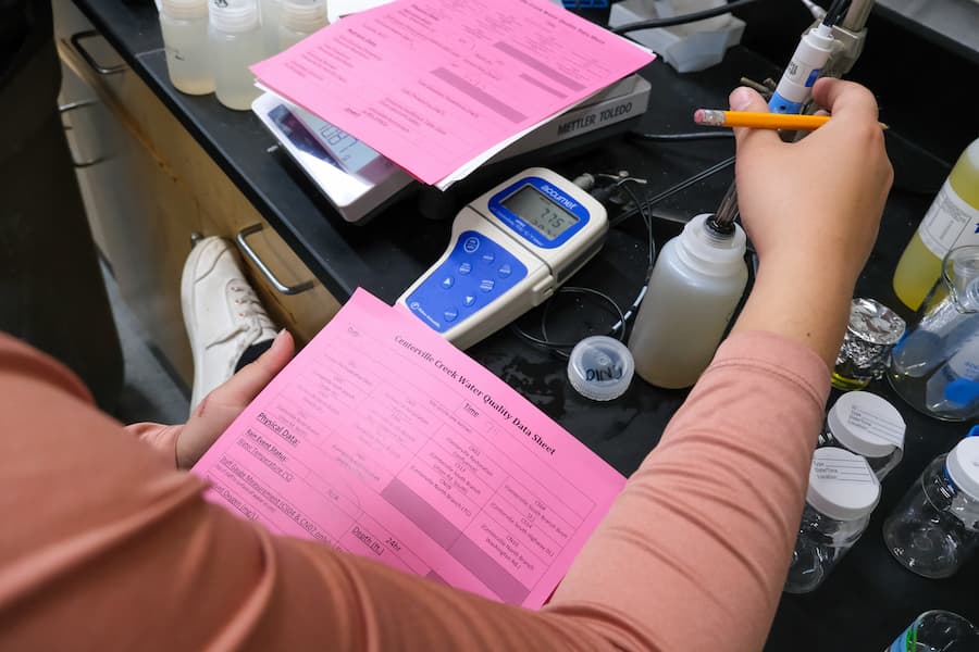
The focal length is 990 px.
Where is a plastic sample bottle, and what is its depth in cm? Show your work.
Pixel: (688, 303)
Edge pixels: (655, 384), (733, 225)
Apparent size = sqrt((733 - 655)**2 + (384 - 225)**2) = 177 px
Physical size ~ 11.6 cm
Depth = focal length * physical size / apparent size = 990 * 11.6 / 177 = 64.9 cm
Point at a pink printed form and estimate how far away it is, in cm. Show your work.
Pixel: (412, 462)
Edge pixels: (249, 406), (598, 521)
Apparent size = sqrt((598 - 249)**2 + (521 - 406)**2) = 367 px
Physical size ~ 23.1 cm
Depth = focal length * physical size / apparent size = 990 * 23.1 / 367 = 62.3 cm
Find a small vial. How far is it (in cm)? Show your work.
Pixel: (831, 515)
Edge pixels: (802, 592), (854, 454)
Apparent size = sqrt((854 - 802)**2 + (592 - 454)**2) = 147 px
Physical size ~ 9.0 cm
Depth = focal length * physical size / apparent size = 990 * 9.0 / 147 = 60.6 cm
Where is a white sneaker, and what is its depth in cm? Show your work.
Pixel: (218, 314)
Edge pixels: (215, 236), (220, 384)
Apparent size = sqrt((220 - 215)**2 + (384 - 236)**2) = 148 px
Physical size ~ 13.4 cm
Depth = focal length * physical size / apparent size = 990 * 13.4 / 148 = 89.6 cm
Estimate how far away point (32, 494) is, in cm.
35.3
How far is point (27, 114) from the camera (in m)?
0.912
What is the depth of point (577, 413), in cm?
67.3
